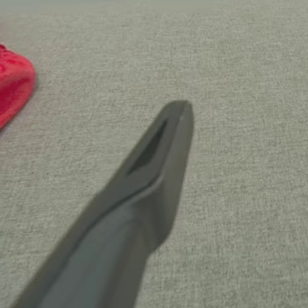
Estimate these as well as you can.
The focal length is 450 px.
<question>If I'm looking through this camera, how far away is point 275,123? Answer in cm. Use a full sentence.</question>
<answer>The estimated depth of point 275,123 from the camera is 24.9 cm.</answer>
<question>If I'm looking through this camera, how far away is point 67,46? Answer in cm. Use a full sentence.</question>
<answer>The estimated depth of point 67,46 from the camera is 36.2 cm.</answer>
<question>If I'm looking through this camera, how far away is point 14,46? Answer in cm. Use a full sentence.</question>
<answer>The estimated depth of point 14,46 from the camera is 37.6 cm.</answer>
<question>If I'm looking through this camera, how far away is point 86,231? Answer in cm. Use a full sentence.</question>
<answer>The estimated depth of point 86,231 from the camera is 7.6 cm.</answer>
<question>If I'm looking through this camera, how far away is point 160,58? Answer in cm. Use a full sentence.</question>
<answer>The estimated depth of point 160,58 from the camera is 32.3 cm.</answer>
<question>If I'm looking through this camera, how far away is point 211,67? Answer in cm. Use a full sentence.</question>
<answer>The estimated depth of point 211,67 from the camera is 30.3 cm.</answer>
